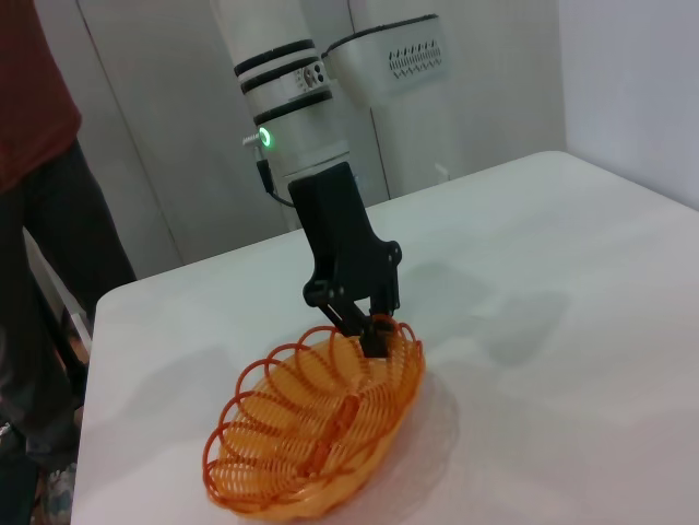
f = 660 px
<question>Measure the spot at (1,238) to the basket @ (317,427), straight line. [centimeters]</question>
<answer>102.7 cm.</answer>
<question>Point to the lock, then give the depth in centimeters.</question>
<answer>Lock not visible.</answer>
